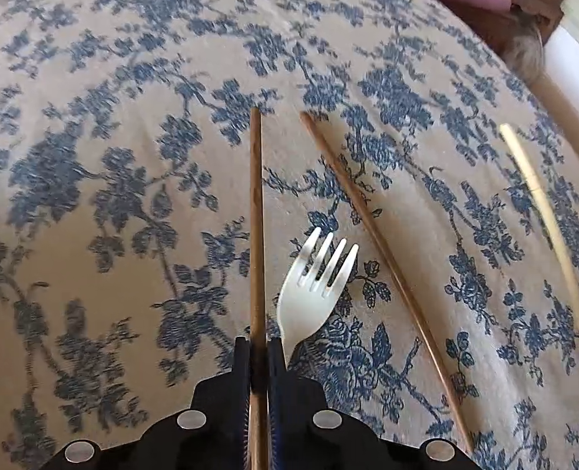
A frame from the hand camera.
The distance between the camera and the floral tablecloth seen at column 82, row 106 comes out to 19.1 cm.
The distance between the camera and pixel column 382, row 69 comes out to 25.2 cm.
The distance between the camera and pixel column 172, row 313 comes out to 14.7 cm.
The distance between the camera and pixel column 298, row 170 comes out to 19.2 cm.
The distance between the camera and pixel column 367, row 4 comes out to 30.7 cm.
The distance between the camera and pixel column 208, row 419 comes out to 7.8 cm.
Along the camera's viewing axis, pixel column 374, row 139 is 21.2 cm out.
